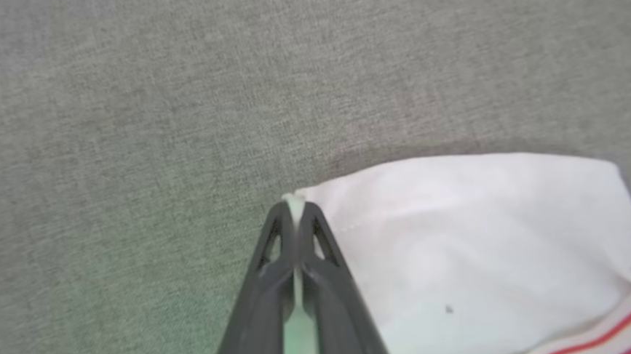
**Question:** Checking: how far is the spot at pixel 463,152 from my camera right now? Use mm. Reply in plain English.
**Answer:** In this image, the depth of the spot at pixel 463,152 is roughly 155 millimeters.

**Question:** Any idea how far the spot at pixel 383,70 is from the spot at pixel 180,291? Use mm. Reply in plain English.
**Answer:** The Euclidean distance from the spot at pixel 383,70 to the spot at pixel 180,291 measures 126 millimeters.

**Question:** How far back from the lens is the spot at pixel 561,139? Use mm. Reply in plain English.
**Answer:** The depth of the spot at pixel 561,139 is 158 millimeters.

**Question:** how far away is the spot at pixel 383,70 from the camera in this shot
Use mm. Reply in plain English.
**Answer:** The distance between the camera and the spot at pixel 383,70 comes out to 155 millimeters.

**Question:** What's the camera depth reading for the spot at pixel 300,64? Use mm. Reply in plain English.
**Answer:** Measured from the camera, the spot at pixel 300,64 is 153 millimeters away.

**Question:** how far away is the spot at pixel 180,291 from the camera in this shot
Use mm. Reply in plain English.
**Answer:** The spot at pixel 180,291 sits 144 millimeters from the camera.

